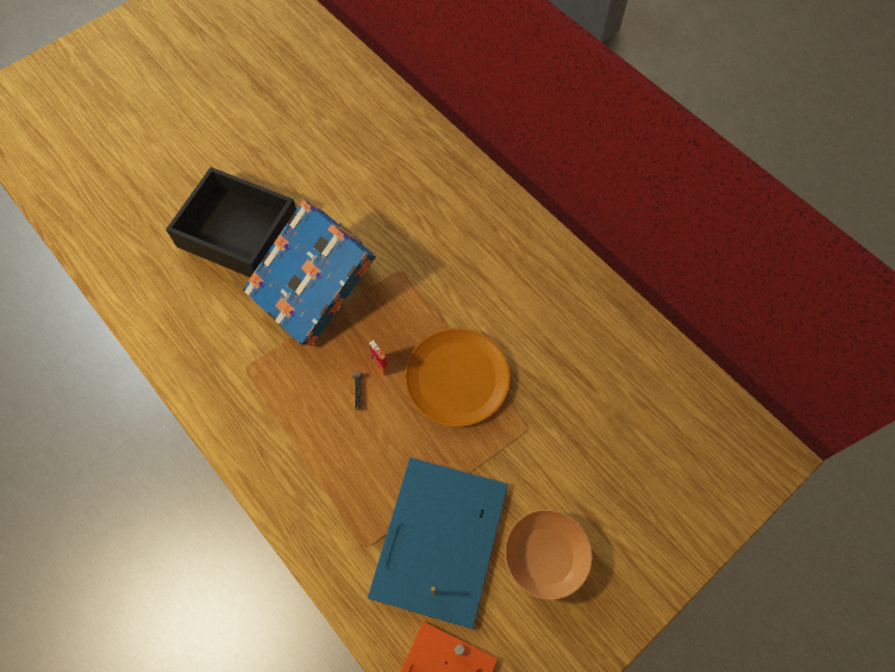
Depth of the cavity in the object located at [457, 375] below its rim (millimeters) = 9
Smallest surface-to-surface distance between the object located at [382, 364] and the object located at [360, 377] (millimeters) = 26
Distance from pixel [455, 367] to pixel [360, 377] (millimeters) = 151
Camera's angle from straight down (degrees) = 25
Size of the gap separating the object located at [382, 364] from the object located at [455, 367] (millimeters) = 26
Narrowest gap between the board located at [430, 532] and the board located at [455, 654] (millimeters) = 8
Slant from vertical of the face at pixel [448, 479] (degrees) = 90
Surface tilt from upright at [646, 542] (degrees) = 90
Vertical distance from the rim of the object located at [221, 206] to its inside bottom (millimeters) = 48
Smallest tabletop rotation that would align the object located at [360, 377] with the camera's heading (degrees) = 4
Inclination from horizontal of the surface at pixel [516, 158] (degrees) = 90
